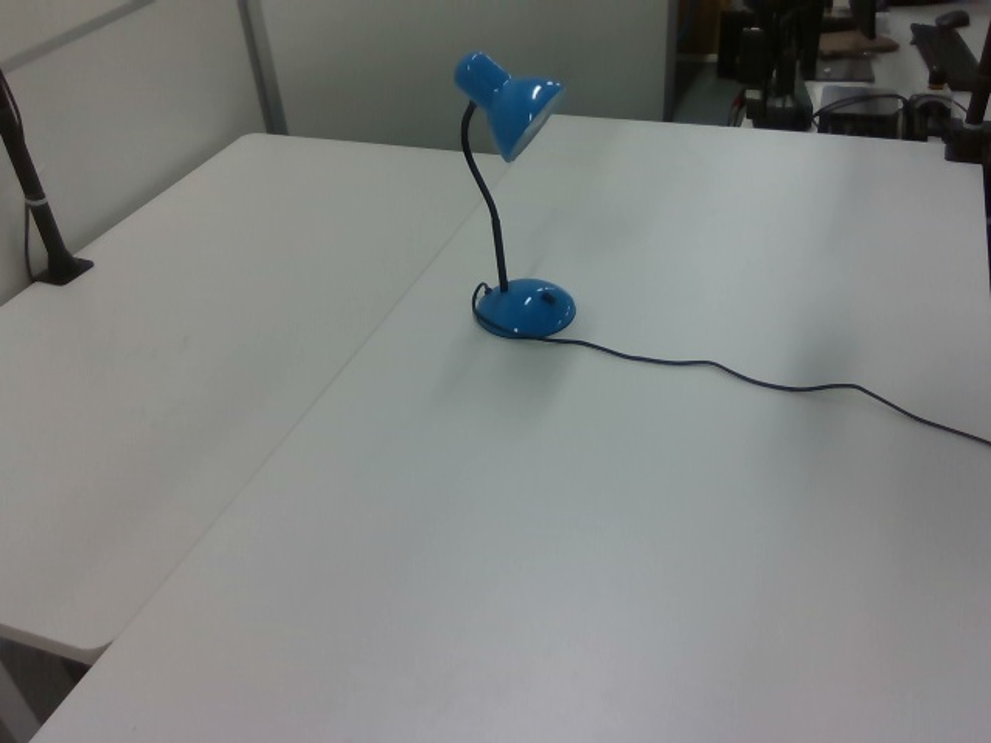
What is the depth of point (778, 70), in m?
1.114
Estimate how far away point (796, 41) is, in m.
1.066
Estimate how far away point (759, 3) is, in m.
1.008
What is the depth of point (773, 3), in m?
1.001
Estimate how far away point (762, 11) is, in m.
1.009
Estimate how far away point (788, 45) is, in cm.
106.7
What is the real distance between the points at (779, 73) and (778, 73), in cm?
0.2
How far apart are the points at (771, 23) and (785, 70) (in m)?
0.110
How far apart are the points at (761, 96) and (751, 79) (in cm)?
3.2
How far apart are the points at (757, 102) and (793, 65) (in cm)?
10.1
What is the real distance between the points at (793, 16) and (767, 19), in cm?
6.4
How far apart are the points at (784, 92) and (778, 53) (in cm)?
10.5
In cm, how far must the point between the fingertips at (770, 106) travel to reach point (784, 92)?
4.4
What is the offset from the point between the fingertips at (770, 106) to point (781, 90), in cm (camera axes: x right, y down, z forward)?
2.1, -2.6, 2.9
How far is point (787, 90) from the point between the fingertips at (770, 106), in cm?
4.5
